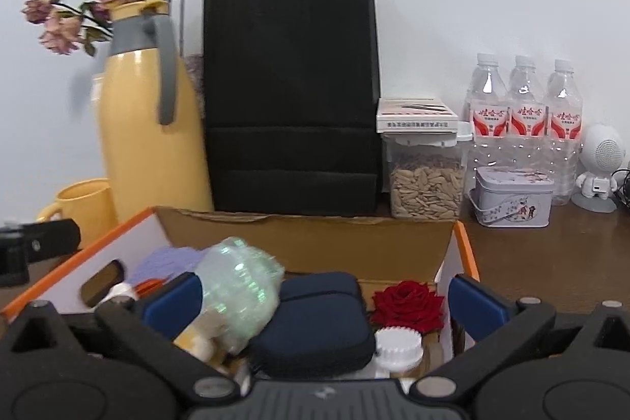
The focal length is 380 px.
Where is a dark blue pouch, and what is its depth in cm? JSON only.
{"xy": [316, 318], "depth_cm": 21.3}
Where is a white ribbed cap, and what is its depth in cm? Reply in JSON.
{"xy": [398, 349], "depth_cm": 23.9}
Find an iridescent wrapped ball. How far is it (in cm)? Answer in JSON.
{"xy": [239, 285], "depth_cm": 20.9}
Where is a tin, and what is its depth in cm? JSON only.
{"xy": [513, 196], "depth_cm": 44.7}
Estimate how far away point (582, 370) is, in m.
0.051
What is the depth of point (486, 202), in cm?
46.1
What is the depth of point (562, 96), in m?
0.474
